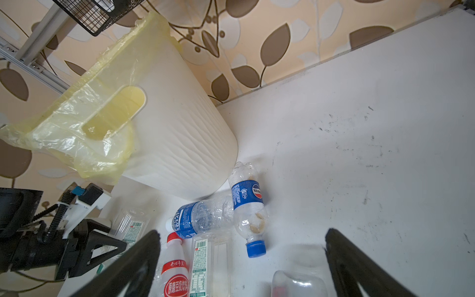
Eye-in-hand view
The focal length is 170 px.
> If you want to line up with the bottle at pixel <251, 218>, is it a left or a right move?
right
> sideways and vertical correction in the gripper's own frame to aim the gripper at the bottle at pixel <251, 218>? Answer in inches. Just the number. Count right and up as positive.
0.6, -5.6
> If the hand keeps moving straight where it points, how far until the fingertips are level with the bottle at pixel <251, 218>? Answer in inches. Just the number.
5.5
